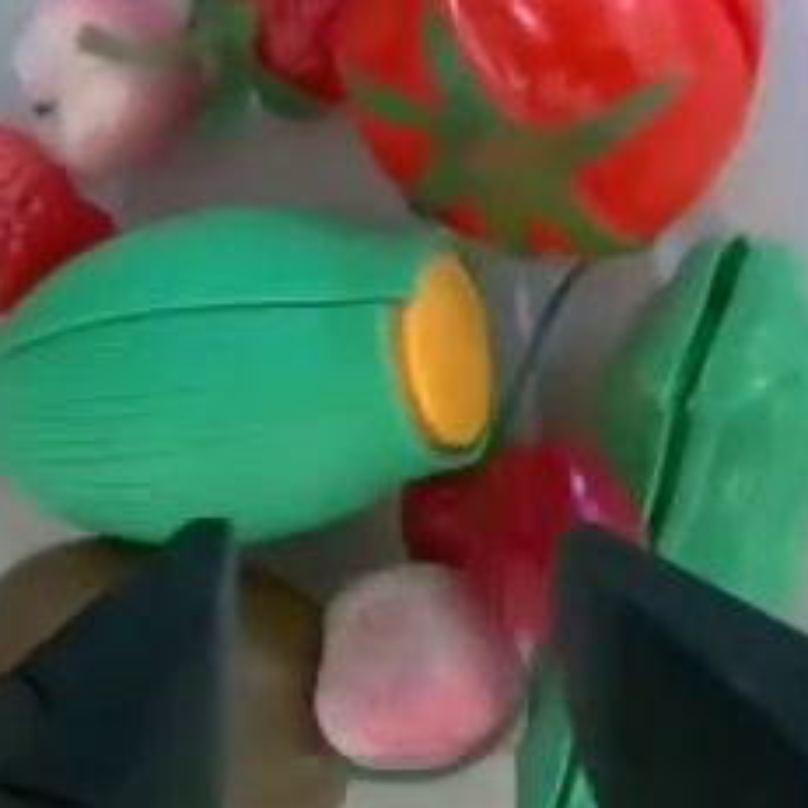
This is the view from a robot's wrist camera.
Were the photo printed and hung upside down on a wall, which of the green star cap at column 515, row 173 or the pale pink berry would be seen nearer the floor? the green star cap
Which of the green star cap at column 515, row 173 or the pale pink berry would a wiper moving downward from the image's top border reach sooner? the green star cap
